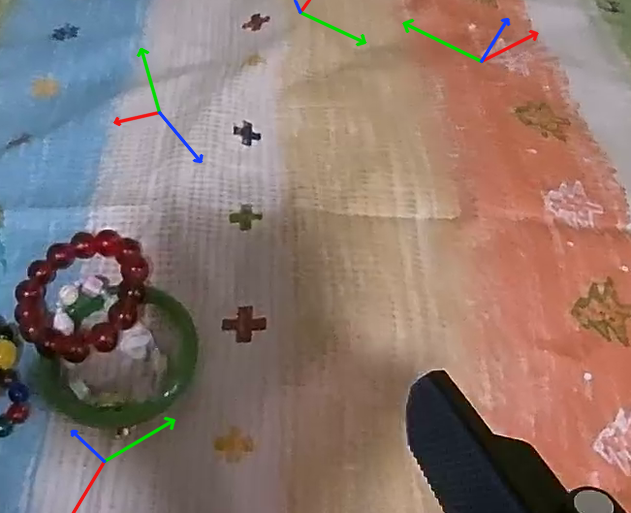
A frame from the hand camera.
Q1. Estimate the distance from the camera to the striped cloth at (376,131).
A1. 0.339 m

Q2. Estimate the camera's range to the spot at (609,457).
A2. 0.246 m

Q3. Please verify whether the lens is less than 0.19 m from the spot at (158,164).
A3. No

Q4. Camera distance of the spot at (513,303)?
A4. 0.285 m

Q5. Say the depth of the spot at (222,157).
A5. 0.318 m

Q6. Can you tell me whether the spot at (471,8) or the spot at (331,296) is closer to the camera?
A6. The spot at (331,296)

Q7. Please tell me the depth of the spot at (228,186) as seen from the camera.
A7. 0.308 m

